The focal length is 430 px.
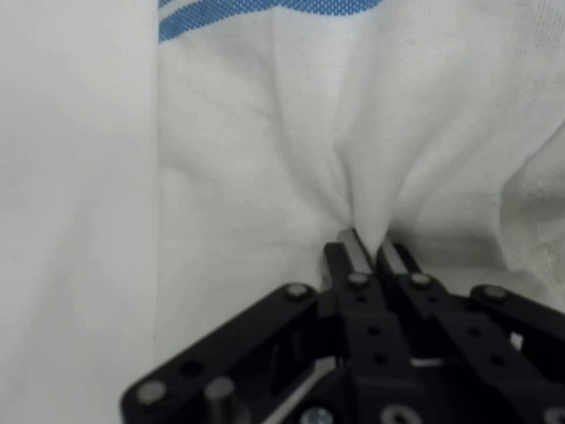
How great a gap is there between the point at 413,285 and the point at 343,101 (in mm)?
69

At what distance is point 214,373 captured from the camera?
0.088m

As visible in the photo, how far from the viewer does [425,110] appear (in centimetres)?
14.6

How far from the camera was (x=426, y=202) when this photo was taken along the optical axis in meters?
0.152

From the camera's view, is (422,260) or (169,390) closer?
(169,390)

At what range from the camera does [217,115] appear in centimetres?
16.6

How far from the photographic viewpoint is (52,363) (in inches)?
8.38

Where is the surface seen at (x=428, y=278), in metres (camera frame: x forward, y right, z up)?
(0.130, 0.044, -0.020)

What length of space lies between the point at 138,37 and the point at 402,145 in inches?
6.03

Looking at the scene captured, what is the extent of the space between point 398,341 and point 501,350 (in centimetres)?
2.2

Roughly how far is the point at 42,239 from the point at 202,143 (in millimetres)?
121

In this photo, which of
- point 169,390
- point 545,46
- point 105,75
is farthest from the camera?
point 105,75

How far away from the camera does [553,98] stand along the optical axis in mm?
145

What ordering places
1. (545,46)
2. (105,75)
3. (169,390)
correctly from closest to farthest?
1. (169,390)
2. (545,46)
3. (105,75)

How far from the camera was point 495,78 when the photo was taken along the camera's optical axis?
147 mm

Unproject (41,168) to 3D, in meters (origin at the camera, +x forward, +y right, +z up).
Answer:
(0.236, -0.131, 0.024)

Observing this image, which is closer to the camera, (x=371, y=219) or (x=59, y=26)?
(x=371, y=219)

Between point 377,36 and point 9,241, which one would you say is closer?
point 377,36

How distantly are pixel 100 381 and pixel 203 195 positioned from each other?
109 millimetres

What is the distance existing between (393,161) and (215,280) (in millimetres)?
81

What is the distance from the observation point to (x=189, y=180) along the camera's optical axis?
17.0 centimetres

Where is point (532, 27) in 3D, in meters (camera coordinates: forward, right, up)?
(0.144, 0.083, 0.061)

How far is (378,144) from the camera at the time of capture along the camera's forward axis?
0.146 m
